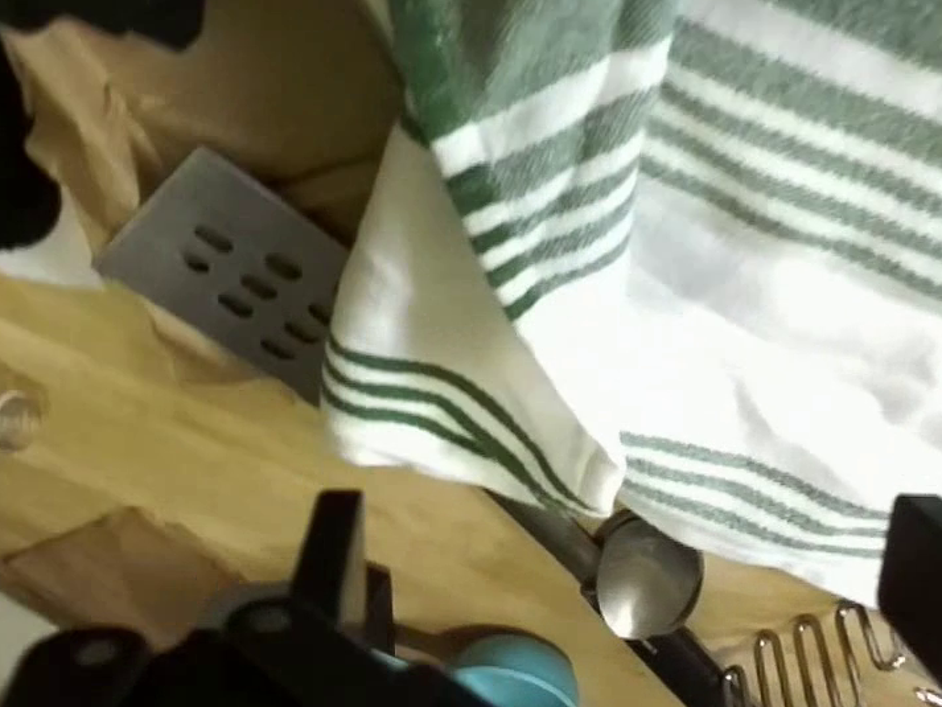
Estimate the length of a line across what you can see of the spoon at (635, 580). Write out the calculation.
True size ~ 4.4 cm
Endpoints: (600, 559), (690, 612)
Size in the image = sqrt((690 - 600)**2 + (612 - 559)**2) = 104 px
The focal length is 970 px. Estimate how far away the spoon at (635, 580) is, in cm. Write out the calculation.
Depth = focal length * true size / size in the image = 970 * 4.4 / 104 = 41.0 cm
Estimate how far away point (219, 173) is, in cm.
31.6
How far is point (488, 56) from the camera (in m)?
0.247
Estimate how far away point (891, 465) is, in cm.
32.8
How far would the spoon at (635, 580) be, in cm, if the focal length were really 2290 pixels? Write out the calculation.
Depth = focal length * true size / size in the image = 2290 * 4.4 / 104 = 96.9 cm
